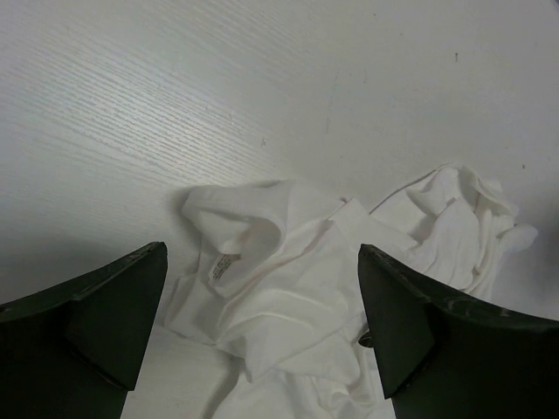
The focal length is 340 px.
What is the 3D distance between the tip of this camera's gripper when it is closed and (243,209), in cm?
7.7

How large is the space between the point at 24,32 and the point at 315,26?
200mm

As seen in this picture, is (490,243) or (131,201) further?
(490,243)

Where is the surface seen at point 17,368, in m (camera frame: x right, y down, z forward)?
(-0.049, 0.030, 0.065)

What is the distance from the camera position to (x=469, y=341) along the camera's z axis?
0.063m

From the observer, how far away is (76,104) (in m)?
0.201

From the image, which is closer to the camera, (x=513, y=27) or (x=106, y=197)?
(x=106, y=197)

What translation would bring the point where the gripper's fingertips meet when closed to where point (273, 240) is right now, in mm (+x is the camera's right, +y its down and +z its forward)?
(6, 1, 68)

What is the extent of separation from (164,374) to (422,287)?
0.215m

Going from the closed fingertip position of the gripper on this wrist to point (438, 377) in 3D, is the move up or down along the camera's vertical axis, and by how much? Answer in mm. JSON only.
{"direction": "down", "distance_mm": 20}

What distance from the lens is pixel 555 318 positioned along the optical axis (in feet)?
1.847

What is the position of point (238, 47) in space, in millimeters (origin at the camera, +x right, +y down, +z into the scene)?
(-25, -119, 246)

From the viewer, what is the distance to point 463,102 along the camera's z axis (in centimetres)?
38.0

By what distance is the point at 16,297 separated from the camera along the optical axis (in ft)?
0.647

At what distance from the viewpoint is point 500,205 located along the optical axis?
39.0 centimetres

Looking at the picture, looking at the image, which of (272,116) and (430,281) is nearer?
(430,281)

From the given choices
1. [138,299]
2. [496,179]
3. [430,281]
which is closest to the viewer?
[430,281]

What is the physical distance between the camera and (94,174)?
21.0 cm

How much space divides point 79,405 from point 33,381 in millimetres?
22

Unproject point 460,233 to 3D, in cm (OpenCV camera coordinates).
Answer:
(19.8, 2.2, 35.9)

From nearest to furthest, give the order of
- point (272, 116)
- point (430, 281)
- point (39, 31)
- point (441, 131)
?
point (430, 281) → point (39, 31) → point (272, 116) → point (441, 131)

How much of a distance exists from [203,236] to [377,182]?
176 mm

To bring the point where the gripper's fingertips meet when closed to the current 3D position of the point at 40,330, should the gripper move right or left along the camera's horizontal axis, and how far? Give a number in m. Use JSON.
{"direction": "left", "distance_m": 0.044}

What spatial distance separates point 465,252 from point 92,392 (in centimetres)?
36.5

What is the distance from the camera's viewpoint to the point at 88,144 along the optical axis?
20.7 cm

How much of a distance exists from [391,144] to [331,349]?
0.664 feet

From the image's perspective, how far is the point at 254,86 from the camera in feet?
0.839
